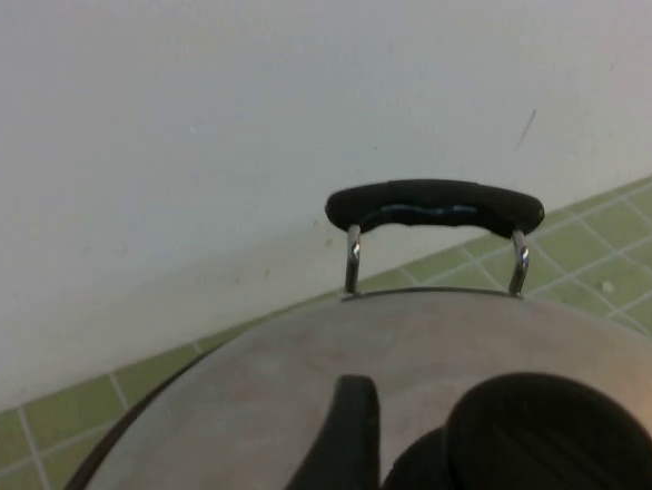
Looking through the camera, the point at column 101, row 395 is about 39.4 centimetres away.
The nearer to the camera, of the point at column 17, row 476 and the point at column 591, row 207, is the point at column 17, row 476.
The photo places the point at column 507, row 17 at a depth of 38.5 centimetres.
